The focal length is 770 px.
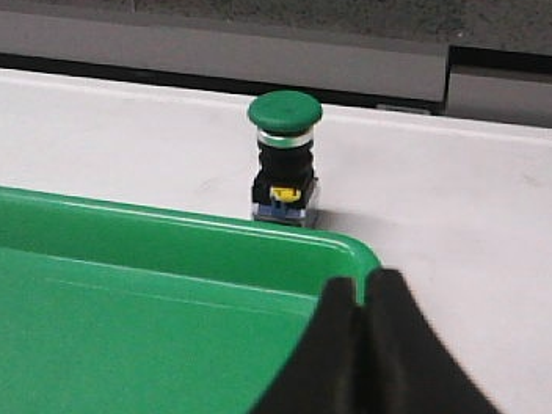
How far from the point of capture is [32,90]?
58.6cm

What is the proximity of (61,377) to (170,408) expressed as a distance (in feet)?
0.169

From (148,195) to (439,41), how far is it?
0.213m

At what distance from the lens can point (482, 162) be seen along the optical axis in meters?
0.490

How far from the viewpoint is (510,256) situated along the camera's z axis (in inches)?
16.17

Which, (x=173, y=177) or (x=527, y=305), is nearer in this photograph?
(x=527, y=305)

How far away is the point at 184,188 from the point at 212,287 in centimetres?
9.5

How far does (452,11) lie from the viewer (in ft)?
1.597

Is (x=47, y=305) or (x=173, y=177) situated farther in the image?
(x=173, y=177)

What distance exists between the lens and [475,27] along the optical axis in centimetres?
48.8

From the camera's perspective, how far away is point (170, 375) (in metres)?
0.350

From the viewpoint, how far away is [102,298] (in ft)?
1.288

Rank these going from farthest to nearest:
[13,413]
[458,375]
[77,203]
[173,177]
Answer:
1. [173,177]
2. [77,203]
3. [13,413]
4. [458,375]

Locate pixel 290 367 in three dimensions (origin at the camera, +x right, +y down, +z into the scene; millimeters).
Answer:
(2, 18, 89)

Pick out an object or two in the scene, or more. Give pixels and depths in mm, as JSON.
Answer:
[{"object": "green tray", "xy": [94, 342], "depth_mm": 368}]

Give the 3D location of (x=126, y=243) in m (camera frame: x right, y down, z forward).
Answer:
(-0.075, 0.018, 0.408)

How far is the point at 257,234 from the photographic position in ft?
1.279
